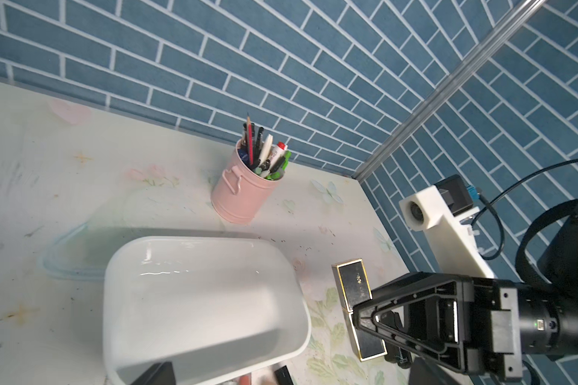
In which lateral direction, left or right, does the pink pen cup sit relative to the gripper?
left
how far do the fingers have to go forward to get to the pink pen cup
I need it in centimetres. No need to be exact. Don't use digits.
thirty-four centimetres
